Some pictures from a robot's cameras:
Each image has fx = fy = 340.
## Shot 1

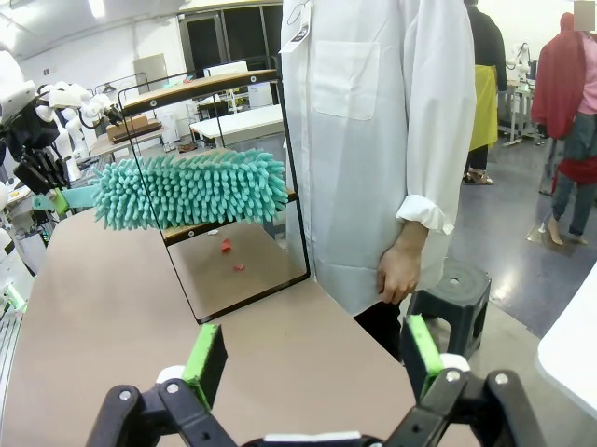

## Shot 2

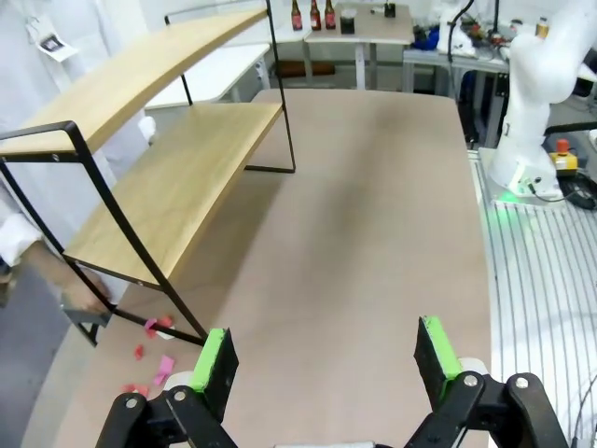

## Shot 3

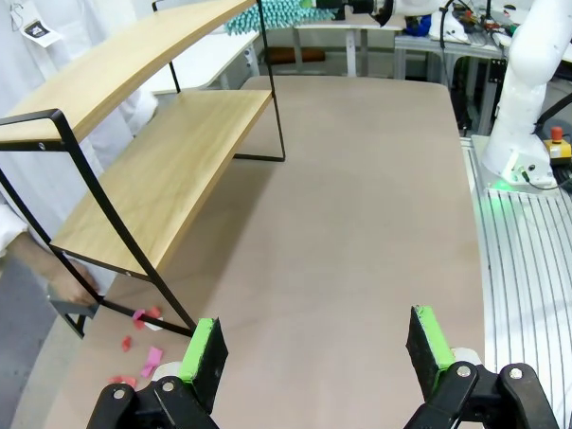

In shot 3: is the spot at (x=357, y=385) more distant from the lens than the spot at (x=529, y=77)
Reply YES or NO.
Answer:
NO
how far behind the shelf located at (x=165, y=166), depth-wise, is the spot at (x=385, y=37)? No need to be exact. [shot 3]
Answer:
227 centimeters
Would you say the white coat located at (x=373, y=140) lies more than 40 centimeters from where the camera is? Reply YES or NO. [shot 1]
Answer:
YES
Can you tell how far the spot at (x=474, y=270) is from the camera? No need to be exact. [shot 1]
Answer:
115 centimeters
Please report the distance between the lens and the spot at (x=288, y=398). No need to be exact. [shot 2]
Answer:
40 centimeters
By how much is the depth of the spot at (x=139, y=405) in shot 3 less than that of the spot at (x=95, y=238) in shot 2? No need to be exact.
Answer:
32 centimeters
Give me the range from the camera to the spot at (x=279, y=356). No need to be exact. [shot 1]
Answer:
44 centimeters
